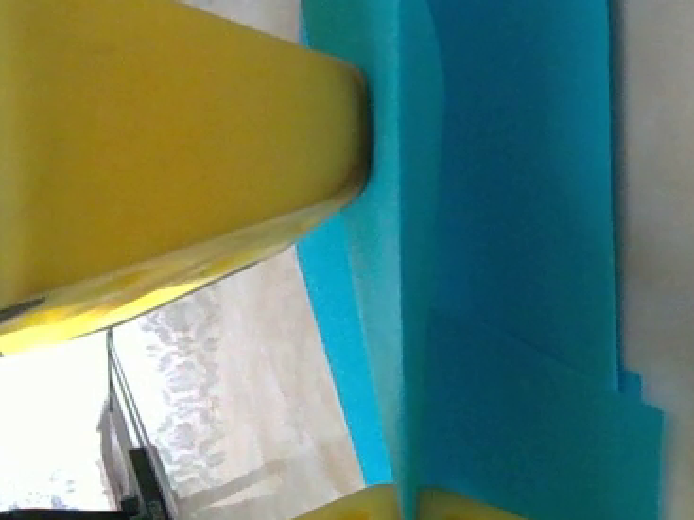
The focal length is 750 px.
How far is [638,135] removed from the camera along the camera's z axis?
7.2cm

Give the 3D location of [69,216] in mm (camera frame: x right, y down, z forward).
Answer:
(-26, -4, 72)

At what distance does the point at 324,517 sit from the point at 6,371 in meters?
0.656

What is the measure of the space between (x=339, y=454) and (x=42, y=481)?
623mm

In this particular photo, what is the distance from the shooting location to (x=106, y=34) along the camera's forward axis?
7.2 cm

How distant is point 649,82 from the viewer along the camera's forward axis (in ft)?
0.228

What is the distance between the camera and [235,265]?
0.102 m

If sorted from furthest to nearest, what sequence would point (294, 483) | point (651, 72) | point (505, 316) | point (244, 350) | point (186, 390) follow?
point (186, 390)
point (244, 350)
point (294, 483)
point (505, 316)
point (651, 72)

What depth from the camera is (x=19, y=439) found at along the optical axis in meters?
0.681

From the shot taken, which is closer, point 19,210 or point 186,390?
point 19,210

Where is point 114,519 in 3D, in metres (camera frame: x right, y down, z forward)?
(-0.124, 0.139, 0.413)

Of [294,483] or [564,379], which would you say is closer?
[564,379]

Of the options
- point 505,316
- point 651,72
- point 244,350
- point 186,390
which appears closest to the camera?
point 651,72

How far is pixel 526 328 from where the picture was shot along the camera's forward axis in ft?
0.292

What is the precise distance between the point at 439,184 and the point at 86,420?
671 millimetres

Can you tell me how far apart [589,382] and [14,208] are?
6.1cm

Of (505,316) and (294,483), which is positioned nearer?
(505,316)

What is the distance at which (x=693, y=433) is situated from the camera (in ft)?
0.223

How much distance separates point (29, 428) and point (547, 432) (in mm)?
680

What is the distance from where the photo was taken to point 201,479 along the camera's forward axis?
31.2 cm

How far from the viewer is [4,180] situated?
0.229 ft

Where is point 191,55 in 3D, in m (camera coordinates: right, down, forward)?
(-0.015, -0.020, 0.075)
